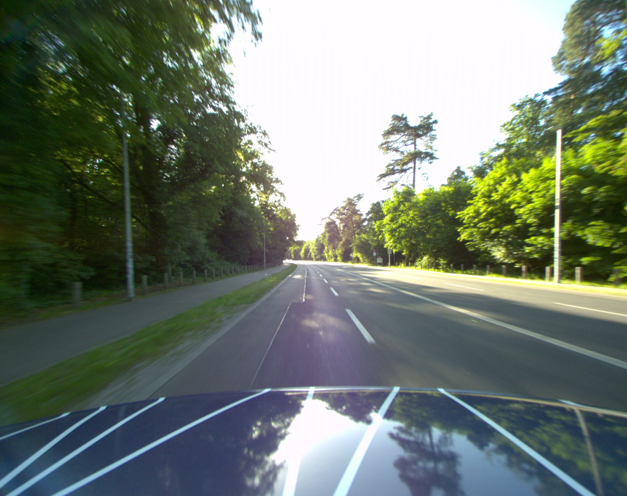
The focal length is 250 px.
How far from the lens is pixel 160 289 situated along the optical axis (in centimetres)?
1393

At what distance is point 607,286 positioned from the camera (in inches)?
520

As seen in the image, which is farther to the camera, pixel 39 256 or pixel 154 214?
pixel 154 214

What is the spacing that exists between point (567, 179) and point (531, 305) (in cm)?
1249

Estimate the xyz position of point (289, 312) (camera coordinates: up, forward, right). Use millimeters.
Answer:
(-2069, 7894, -769)

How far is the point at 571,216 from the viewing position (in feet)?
53.9

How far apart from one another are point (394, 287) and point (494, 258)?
12501 mm

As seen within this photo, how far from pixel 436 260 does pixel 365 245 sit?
3098 cm

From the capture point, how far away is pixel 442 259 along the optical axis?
92.7ft

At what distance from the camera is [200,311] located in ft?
24.5

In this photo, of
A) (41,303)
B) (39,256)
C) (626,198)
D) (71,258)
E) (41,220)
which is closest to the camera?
(41,220)

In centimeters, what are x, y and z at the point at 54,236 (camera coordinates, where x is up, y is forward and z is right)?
(30, 691, -715)

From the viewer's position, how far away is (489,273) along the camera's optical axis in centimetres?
2011

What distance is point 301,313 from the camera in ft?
25.4

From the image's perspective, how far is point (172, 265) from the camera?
16199 millimetres

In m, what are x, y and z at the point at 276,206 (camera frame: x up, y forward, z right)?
(7.30, 45.08, -6.66)

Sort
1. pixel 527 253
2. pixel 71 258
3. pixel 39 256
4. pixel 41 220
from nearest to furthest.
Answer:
pixel 41 220
pixel 39 256
pixel 71 258
pixel 527 253

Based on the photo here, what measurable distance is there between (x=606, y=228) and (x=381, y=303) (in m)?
13.1

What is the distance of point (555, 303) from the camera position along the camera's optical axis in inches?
317

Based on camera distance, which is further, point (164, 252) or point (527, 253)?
point (527, 253)

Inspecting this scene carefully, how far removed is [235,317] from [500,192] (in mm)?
23962

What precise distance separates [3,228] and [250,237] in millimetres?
27477
